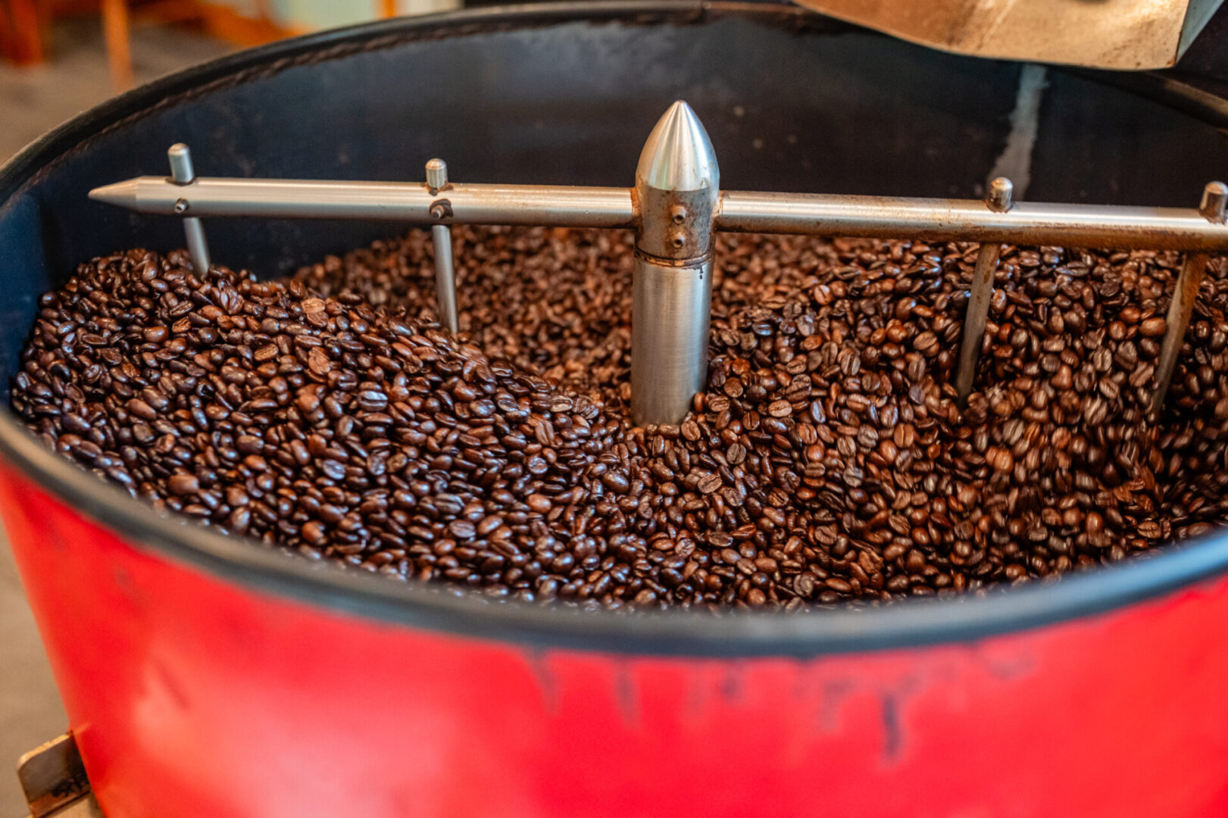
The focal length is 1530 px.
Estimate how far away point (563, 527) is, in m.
0.658
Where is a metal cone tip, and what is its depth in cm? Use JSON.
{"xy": [678, 154], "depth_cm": 67.3}
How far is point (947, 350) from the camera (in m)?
0.725
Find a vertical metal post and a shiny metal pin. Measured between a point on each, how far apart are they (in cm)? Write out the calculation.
Vertical metal post: at (673, 266), depth: about 69.5 cm
Shiny metal pin: at (980, 294), depth: about 70.6 cm
Offset across the image: about 14.3 cm
Depth offset = 70.6 - 69.5 = 1.1 cm
Straight-line distance = sqrt(offset across the image^2 + depth offset^2) = sqrt(14.3^2 + 1.1^2) = 14.3 cm
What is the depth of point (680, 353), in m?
0.719
